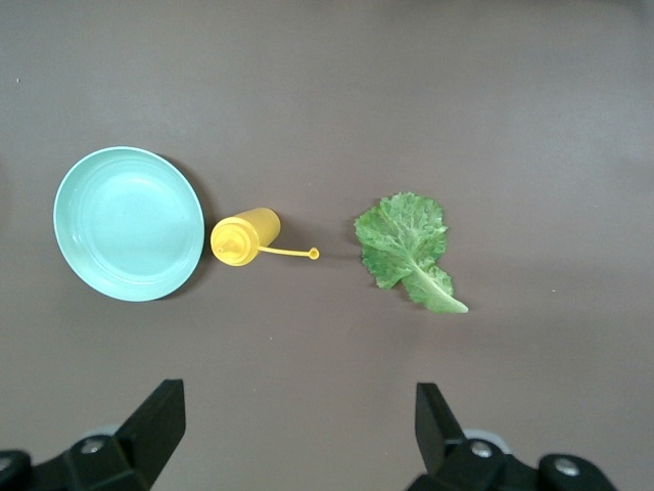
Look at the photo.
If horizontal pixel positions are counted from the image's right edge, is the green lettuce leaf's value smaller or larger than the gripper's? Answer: smaller
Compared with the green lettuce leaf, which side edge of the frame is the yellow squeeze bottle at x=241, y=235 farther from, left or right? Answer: right
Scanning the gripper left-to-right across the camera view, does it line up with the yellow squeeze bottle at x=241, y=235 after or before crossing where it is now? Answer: before
